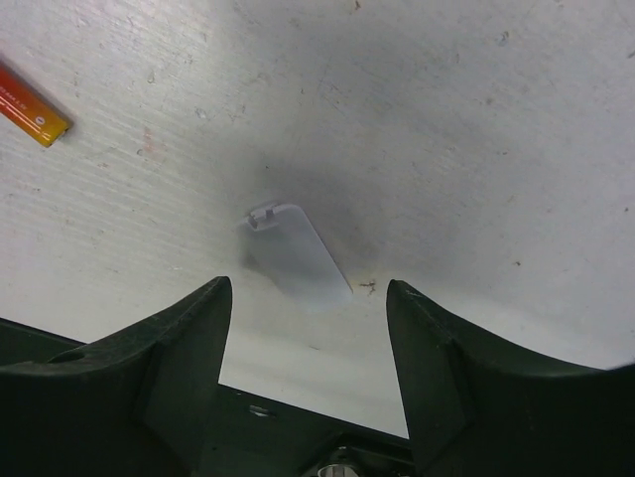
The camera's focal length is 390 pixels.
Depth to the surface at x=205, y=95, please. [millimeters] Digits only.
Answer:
120
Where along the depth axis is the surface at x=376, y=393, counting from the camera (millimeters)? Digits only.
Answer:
222
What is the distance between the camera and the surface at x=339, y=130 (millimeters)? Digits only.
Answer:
126
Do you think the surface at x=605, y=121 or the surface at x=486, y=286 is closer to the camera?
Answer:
surface at x=605, y=121
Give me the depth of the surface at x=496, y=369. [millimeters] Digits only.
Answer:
63
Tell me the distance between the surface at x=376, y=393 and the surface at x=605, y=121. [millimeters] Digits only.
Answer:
170
